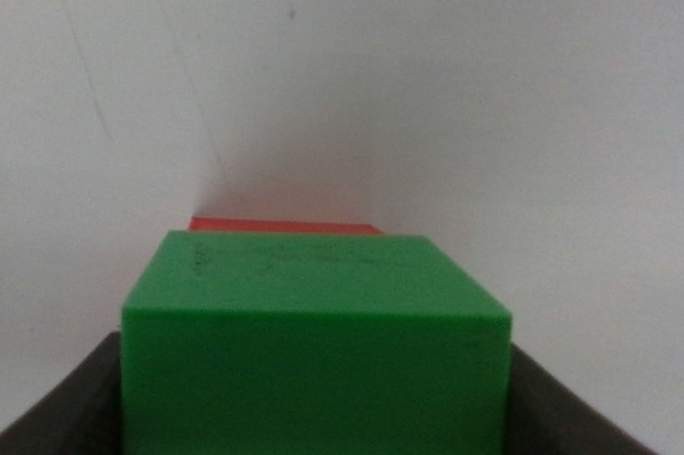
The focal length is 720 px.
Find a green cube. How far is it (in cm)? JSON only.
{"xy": [311, 358], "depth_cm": 9.6}
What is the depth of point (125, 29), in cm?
18.7
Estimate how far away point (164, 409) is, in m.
0.097
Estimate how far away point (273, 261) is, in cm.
13.1
